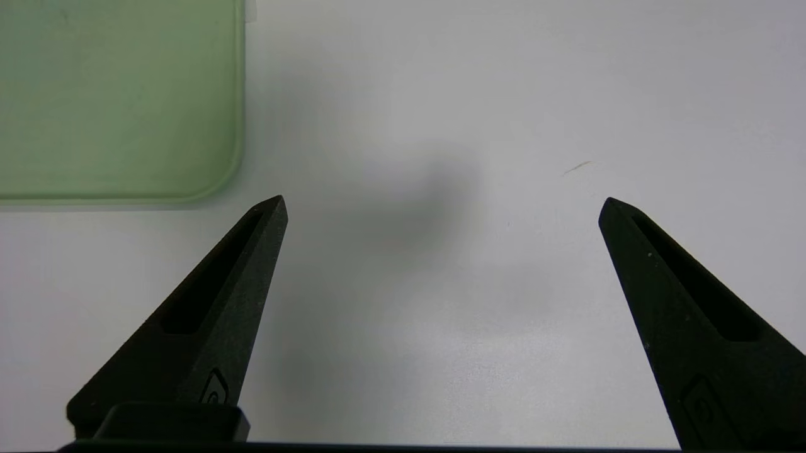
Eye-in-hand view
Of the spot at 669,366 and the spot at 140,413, the spot at 669,366 is lower.
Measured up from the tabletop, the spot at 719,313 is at 16.4 cm.
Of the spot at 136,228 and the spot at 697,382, the spot at 697,382 is higher.
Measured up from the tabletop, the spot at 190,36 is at 0.0 cm.
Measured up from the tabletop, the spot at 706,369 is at 16.9 cm.
